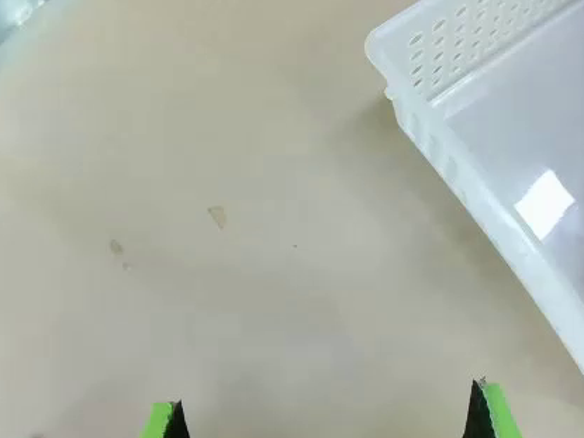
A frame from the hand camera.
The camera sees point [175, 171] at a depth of 27.0 cm.
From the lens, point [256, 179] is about 26.1 cm away.
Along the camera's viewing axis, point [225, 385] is 24.3 cm out.
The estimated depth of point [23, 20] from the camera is 144.5 cm.
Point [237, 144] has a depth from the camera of 26.7 cm.
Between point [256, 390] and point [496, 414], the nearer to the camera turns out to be point [496, 414].
